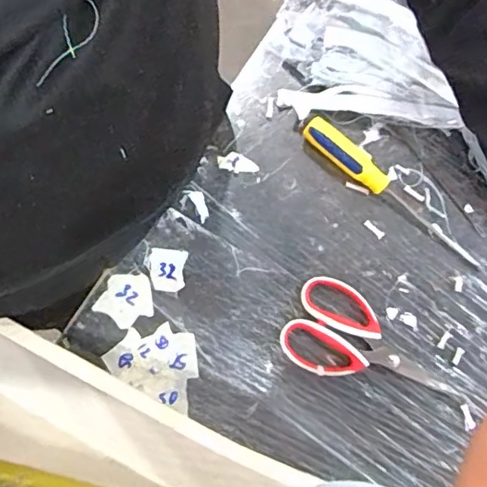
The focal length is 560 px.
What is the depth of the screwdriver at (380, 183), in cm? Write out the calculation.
Opposite edges: (302, 128), (480, 267)
True span across the view ~ 25.5 cm
Span in the image = sqrt((480 - 302)**2 + (267 - 128)**2) = 226 px
Depth = focal length * true span / span in the image = 560 * 25.5 / 226 = 63.2 cm
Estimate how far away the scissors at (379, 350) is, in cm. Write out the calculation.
Opposite edges: (291, 320), (462, 400)
True span across the view ~ 20.2 cm
Span in the image = sqrt((462 - 291)**2 + (400 - 320)**2) = 189 px
Depth = focal length * true span / span in the image = 560 * 20.2 / 189 = 59.9 cm
